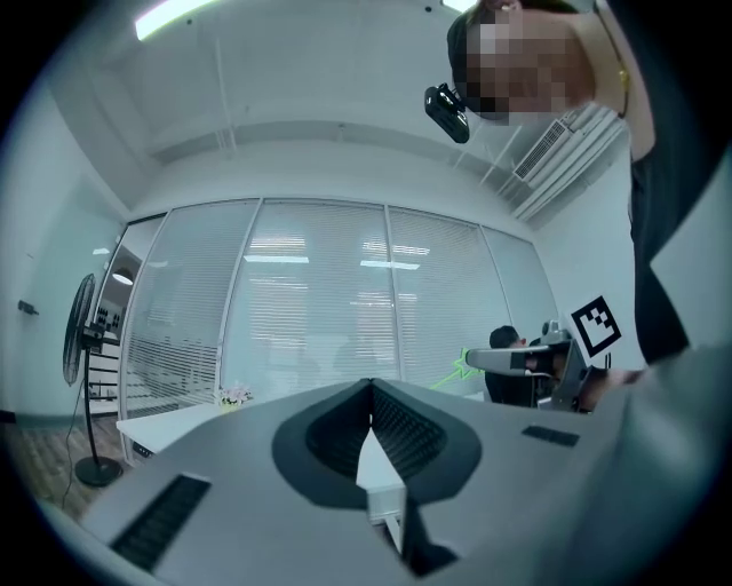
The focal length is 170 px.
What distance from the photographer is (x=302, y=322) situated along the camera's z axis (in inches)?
38.55

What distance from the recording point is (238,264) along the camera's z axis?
101.6 cm

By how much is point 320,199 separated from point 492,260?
5.339 feet

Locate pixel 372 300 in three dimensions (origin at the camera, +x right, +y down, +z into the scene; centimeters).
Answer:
(3.1, 5.2, 109.1)

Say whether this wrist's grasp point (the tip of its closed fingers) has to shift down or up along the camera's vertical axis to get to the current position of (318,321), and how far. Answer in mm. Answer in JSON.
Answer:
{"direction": "down", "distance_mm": 117}

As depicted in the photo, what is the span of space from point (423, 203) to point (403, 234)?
0.49 metres

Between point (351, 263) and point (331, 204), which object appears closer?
point (351, 263)

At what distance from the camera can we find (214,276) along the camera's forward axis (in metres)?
0.96

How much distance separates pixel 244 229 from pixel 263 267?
400 millimetres

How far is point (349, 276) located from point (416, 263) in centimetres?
50.8

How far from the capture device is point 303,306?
1.01 m

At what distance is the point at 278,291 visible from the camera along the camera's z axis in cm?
101.6

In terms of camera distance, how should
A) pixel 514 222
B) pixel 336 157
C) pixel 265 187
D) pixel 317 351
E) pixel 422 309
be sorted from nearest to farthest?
1. pixel 317 351
2. pixel 422 309
3. pixel 265 187
4. pixel 336 157
5. pixel 514 222

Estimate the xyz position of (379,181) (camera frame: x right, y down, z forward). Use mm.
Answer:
(114, -1073, 1498)

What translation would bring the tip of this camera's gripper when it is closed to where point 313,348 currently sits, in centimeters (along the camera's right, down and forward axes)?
(-31.4, 26.9, 82.9)

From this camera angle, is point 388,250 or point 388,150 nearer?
point 388,250

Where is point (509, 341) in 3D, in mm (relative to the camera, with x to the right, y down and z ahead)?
(767, 267, 760)

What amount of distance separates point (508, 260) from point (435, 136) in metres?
1.59

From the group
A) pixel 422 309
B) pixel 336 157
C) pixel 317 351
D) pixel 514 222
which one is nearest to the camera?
pixel 317 351

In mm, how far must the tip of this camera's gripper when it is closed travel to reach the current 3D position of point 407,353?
970

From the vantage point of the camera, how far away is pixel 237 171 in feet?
4.28

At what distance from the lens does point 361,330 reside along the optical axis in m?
1.02

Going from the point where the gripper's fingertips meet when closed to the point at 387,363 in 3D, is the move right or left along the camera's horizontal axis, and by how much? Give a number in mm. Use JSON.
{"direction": "right", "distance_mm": 108}

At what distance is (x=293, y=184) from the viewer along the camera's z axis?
1.32m

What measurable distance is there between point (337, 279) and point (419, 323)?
1.953ft

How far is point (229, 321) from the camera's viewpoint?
2.937 ft

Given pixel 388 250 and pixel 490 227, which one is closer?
pixel 388 250
